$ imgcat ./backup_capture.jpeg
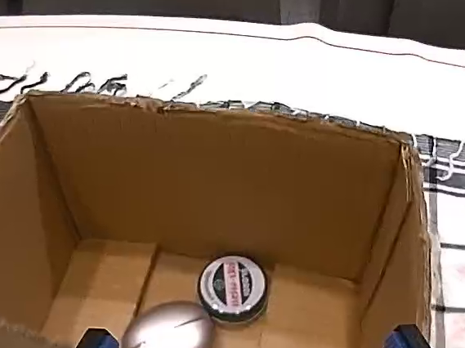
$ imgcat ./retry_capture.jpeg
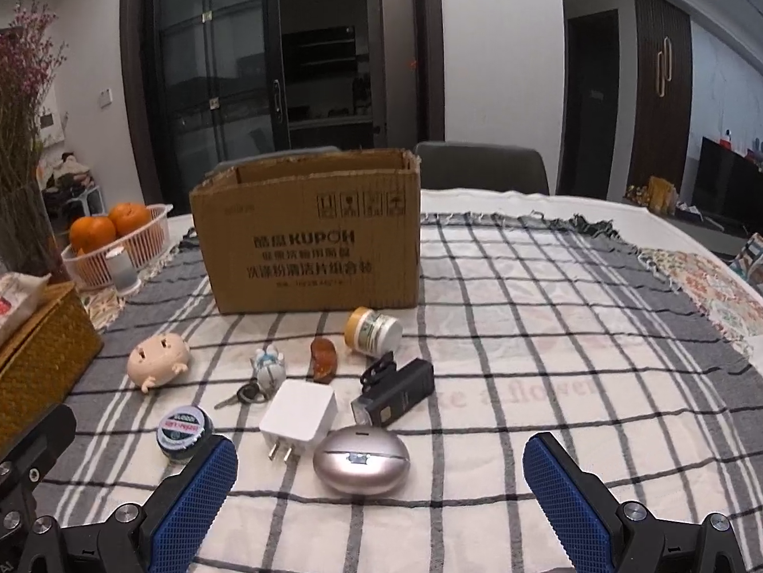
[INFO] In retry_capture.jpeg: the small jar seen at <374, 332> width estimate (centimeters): 5
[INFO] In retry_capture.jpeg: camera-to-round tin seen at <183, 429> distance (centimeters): 24
